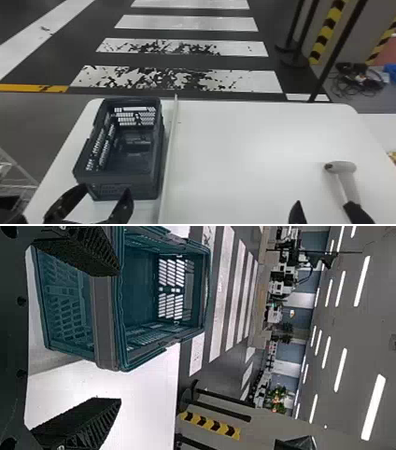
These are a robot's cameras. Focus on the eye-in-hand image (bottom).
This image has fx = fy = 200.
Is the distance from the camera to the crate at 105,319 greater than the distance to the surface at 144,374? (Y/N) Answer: N.
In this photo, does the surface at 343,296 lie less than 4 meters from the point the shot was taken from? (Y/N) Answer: N.
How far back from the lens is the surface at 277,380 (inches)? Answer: ~544.0 inches.
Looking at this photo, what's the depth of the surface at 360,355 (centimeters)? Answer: ~444.8 centimeters.
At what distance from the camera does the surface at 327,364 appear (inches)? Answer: ~278.3 inches.
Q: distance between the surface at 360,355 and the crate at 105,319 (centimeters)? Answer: ~561.5 centimeters.
